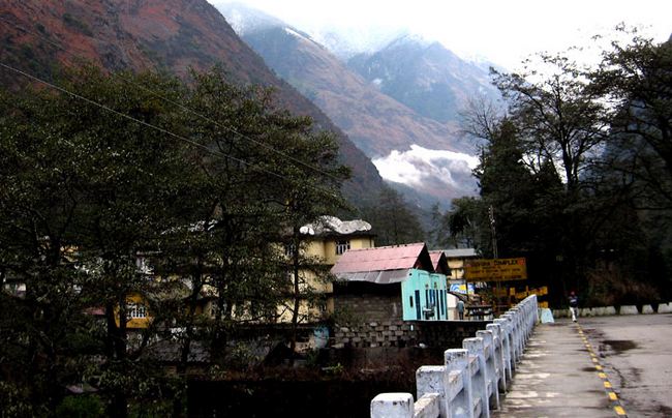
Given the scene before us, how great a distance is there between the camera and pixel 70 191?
1853 centimetres

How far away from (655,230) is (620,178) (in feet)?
41.1

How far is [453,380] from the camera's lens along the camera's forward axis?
6180mm

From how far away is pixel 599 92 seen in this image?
38.4 metres

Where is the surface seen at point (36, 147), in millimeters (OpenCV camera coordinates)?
(-9194, -1890, 17844)

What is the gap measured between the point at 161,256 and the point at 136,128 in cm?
508

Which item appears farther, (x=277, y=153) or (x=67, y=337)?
(x=277, y=153)

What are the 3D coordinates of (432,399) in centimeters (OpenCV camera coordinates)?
(84, 167, 507)

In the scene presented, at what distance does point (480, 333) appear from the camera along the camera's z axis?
9648 mm

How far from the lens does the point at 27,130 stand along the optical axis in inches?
725

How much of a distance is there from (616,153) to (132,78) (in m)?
35.9

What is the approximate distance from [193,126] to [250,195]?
376 cm

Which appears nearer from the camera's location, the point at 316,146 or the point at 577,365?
the point at 577,365

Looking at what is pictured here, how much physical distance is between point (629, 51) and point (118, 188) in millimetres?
31861

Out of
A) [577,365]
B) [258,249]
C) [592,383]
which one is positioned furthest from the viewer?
[258,249]

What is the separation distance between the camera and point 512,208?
46.5 metres

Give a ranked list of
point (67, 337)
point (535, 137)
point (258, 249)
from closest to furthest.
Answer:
point (67, 337) < point (258, 249) < point (535, 137)

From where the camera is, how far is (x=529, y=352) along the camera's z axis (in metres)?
17.6

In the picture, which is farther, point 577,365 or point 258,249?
point 258,249

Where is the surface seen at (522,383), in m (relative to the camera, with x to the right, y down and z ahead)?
(3.83, 3.57, 11.91)

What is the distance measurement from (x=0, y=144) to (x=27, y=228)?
2.74m

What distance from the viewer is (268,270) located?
22.7 m

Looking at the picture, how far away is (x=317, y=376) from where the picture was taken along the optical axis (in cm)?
2438
